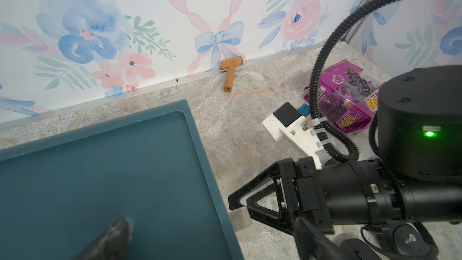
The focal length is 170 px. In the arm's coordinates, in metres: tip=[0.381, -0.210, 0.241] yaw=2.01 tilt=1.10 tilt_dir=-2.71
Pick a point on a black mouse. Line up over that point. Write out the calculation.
Black mouse: at (355, 248)
Going straight down, the gripper lands at: (213, 226)
Gap right in the image ≈ 0.225 m
Gap up in the image ≈ -0.002 m
Image right, in the arm's axes = (cos(yaw), sin(yaw)) = (cos(2.01), sin(2.01)) = (-0.425, 0.905)
Image up, in the arm's axes = (-sin(yaw), cos(yaw)) = (-0.905, -0.425)
Move = gap right * image right + gap up * image up = 0.225 * (-0.425, 0.905) + (-0.002) * (-0.905, -0.425) = (-0.094, 0.204) m
Goal = tip + move = (0.381, -0.210) + (-0.094, 0.204) = (0.287, -0.006) m
Length of the move = sqrt((-0.094)^2 + 0.204^2) = 0.225 m
Lined up to begin with (within 0.02 m)? 0.225 >= 0.02, so no
